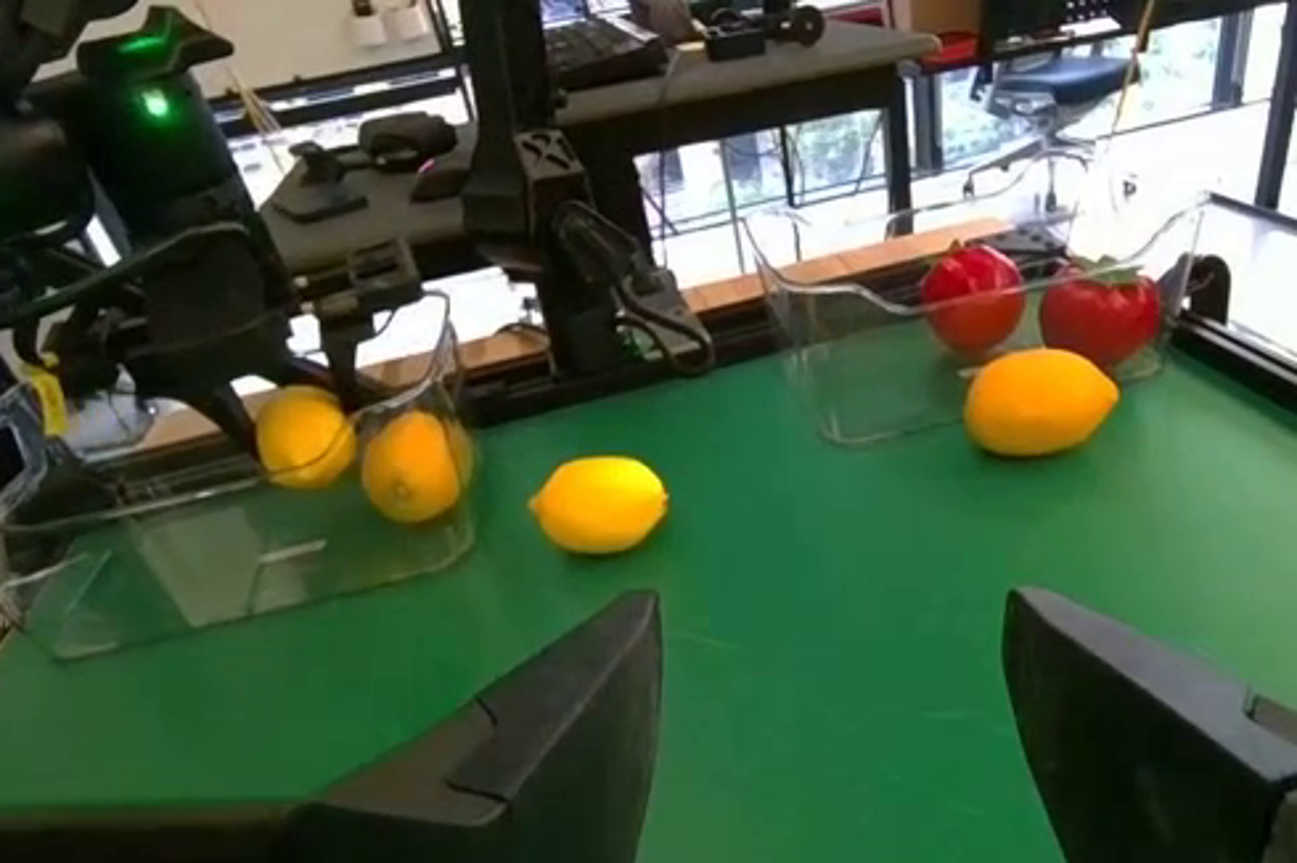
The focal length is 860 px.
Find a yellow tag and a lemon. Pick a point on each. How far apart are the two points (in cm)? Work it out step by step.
Yellow tag: pixel (38, 374), depth ≈ 40.2 cm
Lemon: pixel (602, 501), depth ≈ 43.7 cm
Difference in the image plane ≈ 27.0 cm
Depth difference = 43.7 − 40.2 = 3.5 cm
Straight-line distance = √(difference in the image plane² + depth difference²) = √(27.0² + 3.5²) = 27.2 cm
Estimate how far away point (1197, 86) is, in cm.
399.9
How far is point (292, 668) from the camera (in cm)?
41.8
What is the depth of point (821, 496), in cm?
47.9
